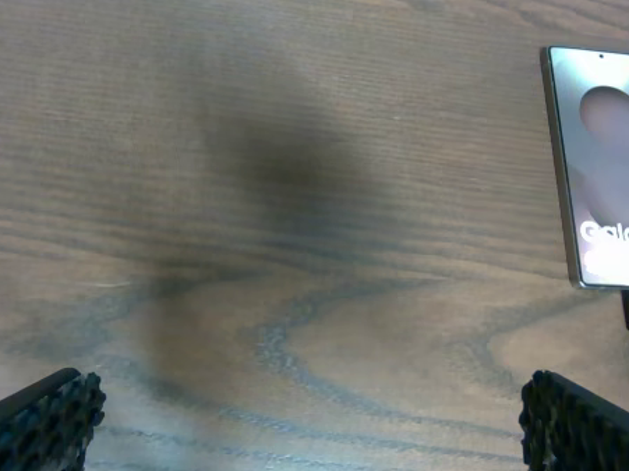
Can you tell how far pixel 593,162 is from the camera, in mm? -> Pixel 593,162 sits about 283 mm away.
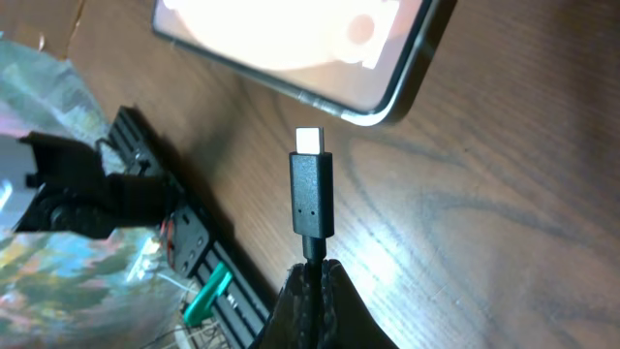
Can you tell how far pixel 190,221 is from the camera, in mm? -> Pixel 190,221 sits about 356 mm away.
